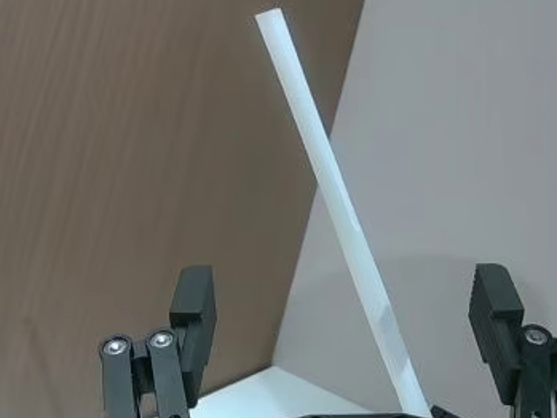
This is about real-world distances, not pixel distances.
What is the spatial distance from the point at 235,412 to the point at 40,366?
289 millimetres

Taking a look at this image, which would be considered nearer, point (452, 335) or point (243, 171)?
point (243, 171)

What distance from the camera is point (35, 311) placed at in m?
0.519

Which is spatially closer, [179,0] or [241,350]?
[179,0]

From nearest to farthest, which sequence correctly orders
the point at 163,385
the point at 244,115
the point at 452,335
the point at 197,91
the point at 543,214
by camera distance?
1. the point at 163,385
2. the point at 197,91
3. the point at 244,115
4. the point at 543,214
5. the point at 452,335

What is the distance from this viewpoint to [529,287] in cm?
74.4

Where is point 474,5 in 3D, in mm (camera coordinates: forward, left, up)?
(755, -246, 255)

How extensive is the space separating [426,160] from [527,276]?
0.618 feet

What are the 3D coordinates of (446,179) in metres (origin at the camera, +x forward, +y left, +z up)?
(0.789, -0.214, 0.038)

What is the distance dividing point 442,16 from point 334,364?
490 millimetres

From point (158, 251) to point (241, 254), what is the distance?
0.515ft

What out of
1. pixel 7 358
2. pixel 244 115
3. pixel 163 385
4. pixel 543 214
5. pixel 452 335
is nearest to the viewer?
pixel 163 385

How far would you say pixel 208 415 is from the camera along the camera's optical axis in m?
0.744

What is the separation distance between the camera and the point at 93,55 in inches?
18.95

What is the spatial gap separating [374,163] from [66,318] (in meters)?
0.447

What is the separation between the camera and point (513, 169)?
745mm

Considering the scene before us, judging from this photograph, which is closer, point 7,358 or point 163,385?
point 163,385

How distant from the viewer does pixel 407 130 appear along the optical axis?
81.1 centimetres

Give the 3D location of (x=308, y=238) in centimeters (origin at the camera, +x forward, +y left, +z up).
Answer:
(89.1, -4.4, -4.1)

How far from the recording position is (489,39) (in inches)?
29.47

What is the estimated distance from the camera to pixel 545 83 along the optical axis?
72.0 cm

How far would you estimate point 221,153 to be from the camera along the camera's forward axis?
26.19 inches

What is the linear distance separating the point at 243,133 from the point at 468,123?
11.36 inches
